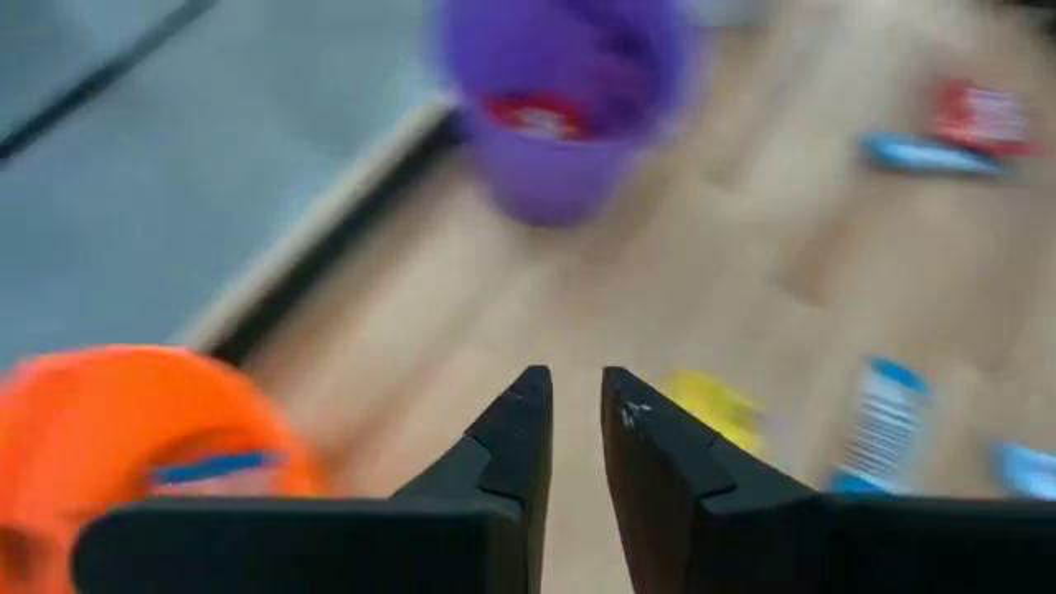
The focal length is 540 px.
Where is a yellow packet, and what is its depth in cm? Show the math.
Pixel: (698, 393)
Edge pixels: (673, 373), (760, 434)
Size in pixels = √((760 - 673)² + (434 - 373)²) = 106 px
Physical size ≈ 6.6 cm
Depth = focal length · physical size / size in pixels = 540 · 6.6 / 106 = 33.6 cm
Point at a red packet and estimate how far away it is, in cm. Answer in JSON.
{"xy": [977, 121], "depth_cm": 40.3}
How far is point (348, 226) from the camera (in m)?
0.357
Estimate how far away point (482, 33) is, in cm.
33.2
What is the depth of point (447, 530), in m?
0.034
